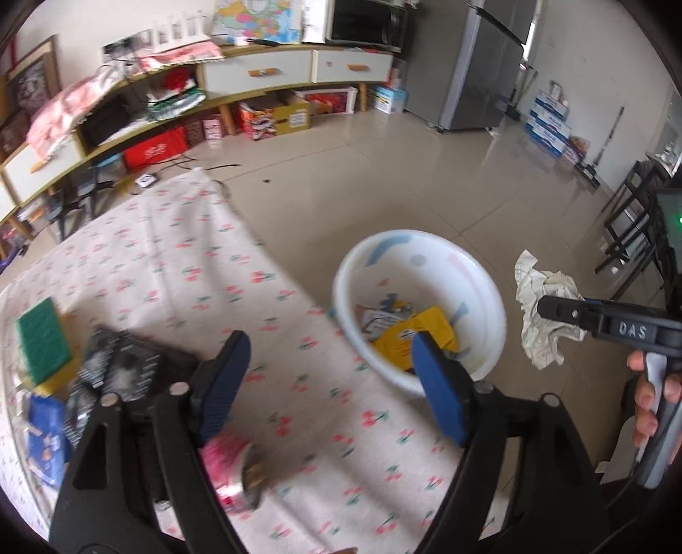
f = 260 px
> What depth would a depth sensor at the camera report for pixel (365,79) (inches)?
Approximately 42.5 inches.
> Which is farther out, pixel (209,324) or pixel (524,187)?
Pixel (524,187) is farther.
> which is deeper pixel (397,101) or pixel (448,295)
Pixel (397,101) is deeper.
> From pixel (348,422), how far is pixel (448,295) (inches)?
9.0 inches
